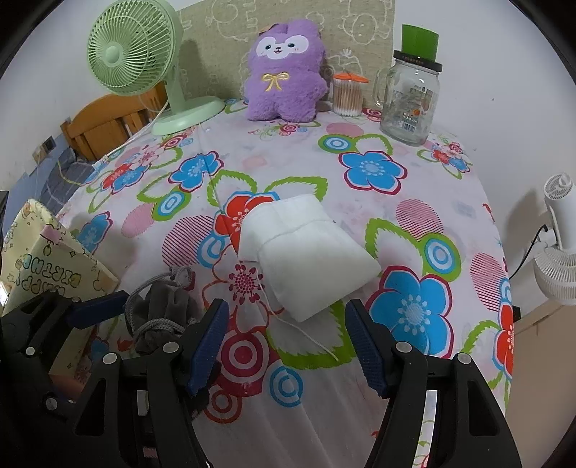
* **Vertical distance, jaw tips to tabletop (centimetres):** 2.2
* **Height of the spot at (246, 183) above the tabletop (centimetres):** 0.0
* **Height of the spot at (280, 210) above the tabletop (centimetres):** 3.0
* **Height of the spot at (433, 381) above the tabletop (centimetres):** 6.7
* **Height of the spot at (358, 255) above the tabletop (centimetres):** 2.0
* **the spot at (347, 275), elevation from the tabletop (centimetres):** 2.0
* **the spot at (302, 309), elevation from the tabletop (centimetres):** 1.6
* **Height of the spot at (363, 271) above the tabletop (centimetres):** 1.8
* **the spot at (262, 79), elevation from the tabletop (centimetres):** 7.3
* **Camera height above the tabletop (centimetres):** 14.9
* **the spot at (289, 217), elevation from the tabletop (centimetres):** 2.8
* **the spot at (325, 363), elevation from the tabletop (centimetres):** 0.0
